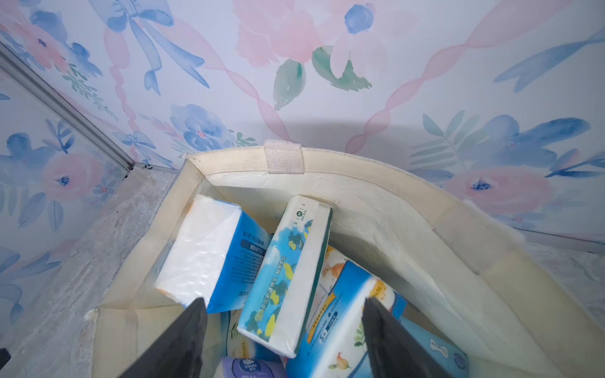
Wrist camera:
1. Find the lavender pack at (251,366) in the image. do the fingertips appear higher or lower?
Higher.
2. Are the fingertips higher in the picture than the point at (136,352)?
Yes.
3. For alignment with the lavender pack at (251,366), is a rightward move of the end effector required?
No.
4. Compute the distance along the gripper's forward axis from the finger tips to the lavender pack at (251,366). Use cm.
6.0
